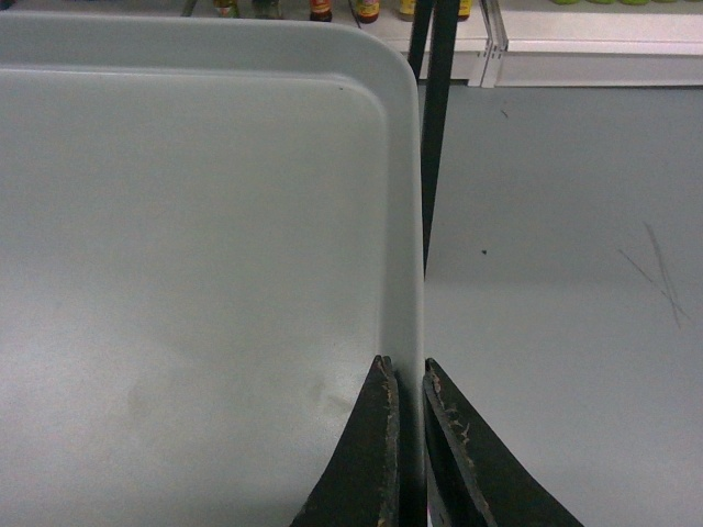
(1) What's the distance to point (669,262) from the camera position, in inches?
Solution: 41.4 in
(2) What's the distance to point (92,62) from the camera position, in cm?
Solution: 15.4 cm
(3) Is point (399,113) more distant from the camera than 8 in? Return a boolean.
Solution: false
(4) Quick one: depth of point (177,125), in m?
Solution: 0.142 m
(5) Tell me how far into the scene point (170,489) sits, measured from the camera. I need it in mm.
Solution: 90 mm
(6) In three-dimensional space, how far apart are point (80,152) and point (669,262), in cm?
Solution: 124.2 cm
